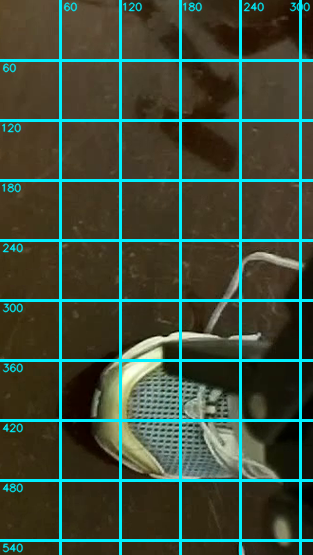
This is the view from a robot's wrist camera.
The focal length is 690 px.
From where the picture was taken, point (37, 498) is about 47.8 cm away.
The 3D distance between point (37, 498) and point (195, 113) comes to 32.5 cm.
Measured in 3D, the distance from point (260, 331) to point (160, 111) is 19.3 cm.
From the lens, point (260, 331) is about 56.2 cm away.
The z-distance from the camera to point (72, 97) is 53.6 cm.
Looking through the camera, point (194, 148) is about 56.8 cm away.
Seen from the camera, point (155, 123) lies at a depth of 55.9 cm.
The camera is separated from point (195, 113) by 57.4 cm.
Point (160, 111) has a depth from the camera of 56.2 cm.
